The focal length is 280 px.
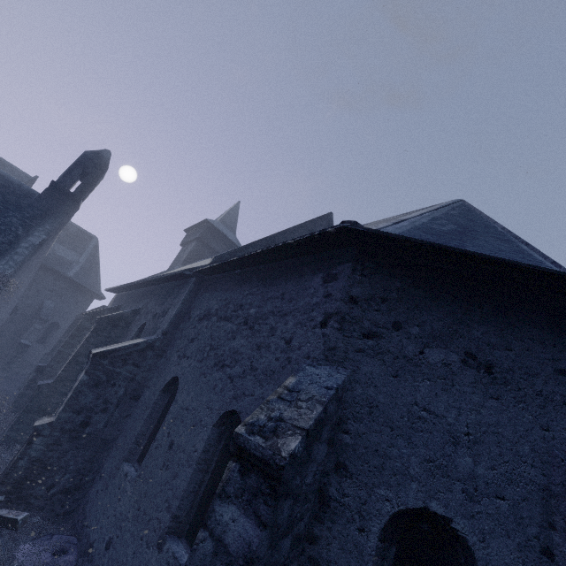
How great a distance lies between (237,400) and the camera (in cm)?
492

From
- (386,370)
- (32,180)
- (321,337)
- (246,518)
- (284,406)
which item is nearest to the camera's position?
(246,518)

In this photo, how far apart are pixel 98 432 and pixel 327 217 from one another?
11.8 m

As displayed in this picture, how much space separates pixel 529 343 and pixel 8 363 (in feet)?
84.0

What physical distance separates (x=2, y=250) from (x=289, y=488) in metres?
12.9

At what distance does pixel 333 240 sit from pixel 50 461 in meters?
8.18

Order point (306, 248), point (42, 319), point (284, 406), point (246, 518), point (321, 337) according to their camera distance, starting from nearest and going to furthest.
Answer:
point (246, 518)
point (284, 406)
point (321, 337)
point (306, 248)
point (42, 319)

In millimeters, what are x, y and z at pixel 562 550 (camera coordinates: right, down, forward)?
(2862, 2744, 2902)

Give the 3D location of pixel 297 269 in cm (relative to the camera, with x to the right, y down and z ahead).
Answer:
(30, -28, 587)

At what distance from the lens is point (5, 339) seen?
18.9 m

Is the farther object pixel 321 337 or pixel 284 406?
pixel 321 337

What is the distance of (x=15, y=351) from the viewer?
18312 mm

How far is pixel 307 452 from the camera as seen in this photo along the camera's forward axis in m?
2.96

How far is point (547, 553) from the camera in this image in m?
2.96

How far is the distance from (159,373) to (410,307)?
677 centimetres

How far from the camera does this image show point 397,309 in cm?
433

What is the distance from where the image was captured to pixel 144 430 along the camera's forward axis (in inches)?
272

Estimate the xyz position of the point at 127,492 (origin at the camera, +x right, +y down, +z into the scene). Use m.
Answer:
(-3.14, 4.23, 5.72)

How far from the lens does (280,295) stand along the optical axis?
576 cm

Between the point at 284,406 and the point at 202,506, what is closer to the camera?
the point at 284,406

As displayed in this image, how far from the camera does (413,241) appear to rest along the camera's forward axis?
407 centimetres

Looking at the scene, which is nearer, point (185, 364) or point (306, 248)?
point (306, 248)

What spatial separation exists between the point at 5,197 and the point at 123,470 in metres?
12.6
